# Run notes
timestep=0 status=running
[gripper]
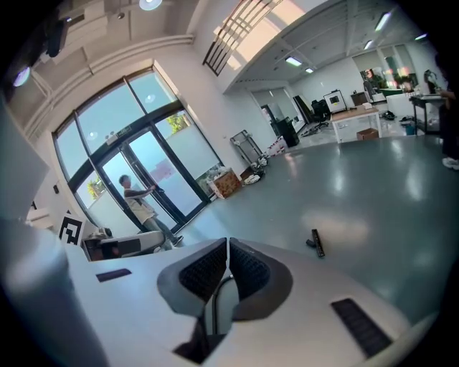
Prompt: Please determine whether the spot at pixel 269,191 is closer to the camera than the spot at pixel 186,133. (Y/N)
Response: Y

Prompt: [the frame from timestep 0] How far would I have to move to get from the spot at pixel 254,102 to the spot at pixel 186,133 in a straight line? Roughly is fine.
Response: 2.7 m

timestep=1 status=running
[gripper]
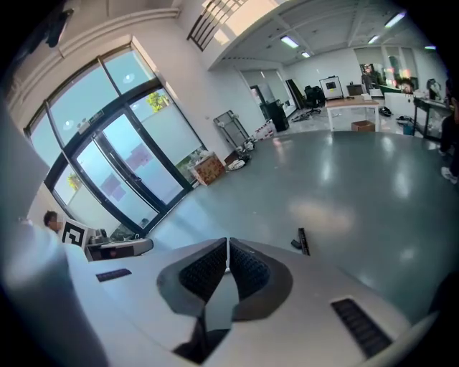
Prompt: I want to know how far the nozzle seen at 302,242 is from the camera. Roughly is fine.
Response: 0.6 m

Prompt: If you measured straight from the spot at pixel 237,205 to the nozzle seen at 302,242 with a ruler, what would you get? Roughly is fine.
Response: 0.8 m

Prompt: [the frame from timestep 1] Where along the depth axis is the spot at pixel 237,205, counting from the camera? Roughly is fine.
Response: 1.3 m

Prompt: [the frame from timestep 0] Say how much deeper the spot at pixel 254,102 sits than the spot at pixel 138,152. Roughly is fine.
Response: 1.3 m

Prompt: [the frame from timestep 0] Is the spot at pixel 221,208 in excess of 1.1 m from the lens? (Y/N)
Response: Y

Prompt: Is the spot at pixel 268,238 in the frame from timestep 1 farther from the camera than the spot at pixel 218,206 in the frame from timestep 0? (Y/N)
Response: N

